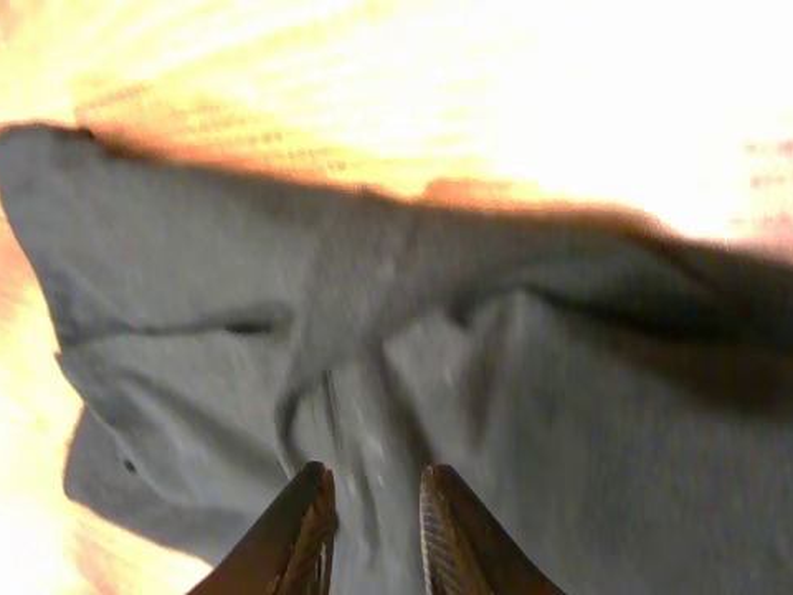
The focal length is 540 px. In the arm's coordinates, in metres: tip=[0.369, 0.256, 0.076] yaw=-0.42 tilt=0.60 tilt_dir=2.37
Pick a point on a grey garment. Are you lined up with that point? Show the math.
Grey garment: pixel (653, 387)
Where the gripper would land if lowered vertically: (508, 370)
Error right in the image: about 0.037 m
Error up in the image: about 0.002 m
Image right, in the arm's axes = (cos(yaw), sin(yaw)) = (cos(-0.42), sin(-0.42)) = (0.913, -0.408)
Image up, in the arm's axes = (-sin(yaw), cos(yaw)) = (0.408, 0.913)
Move = error right * image right + error up * image up = 0.037 * (0.913, -0.408) + 0.002 * (0.408, 0.913) = (0.035, -0.013) m
Target = tip + move = (0.369, 0.256) + (0.035, -0.013) = (0.404, 0.243) m
Length of the move = sqrt(0.035^2 + (-0.013)^2) = 0.037 m
Lined up (within 0.02 m)? 0.037 >= 0.02, so no
